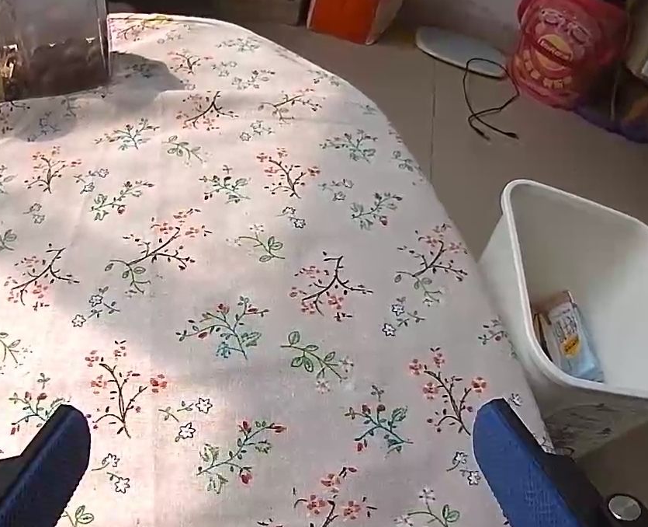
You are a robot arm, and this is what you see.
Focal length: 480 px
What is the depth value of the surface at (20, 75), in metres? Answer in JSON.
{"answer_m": 0.394}
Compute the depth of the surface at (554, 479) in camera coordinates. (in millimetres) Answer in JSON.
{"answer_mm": 78}
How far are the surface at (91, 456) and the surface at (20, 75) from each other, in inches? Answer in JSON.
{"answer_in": 15.5}
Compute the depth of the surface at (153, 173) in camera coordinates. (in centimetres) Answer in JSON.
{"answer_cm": 36.6}
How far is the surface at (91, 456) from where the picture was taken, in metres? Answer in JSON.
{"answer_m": 0.225}
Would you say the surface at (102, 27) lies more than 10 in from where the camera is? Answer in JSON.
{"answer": true}
